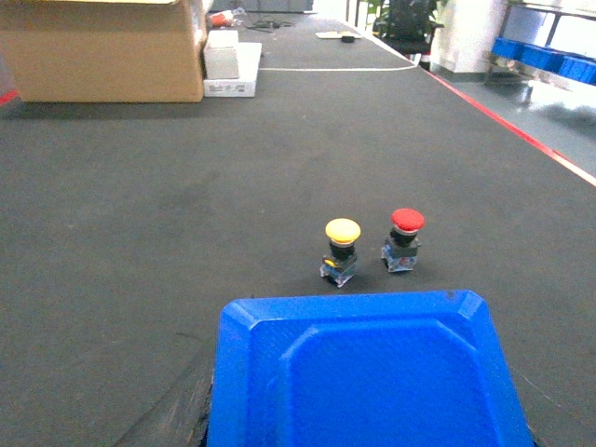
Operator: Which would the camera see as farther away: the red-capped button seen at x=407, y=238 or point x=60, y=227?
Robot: point x=60, y=227
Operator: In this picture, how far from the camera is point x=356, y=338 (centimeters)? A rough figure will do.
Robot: 6
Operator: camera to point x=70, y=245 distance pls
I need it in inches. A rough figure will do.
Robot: 20
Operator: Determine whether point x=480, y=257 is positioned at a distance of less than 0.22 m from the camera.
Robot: No
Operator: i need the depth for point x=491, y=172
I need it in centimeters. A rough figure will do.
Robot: 74
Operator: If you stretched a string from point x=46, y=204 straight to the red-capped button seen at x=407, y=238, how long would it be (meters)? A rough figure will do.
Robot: 0.56
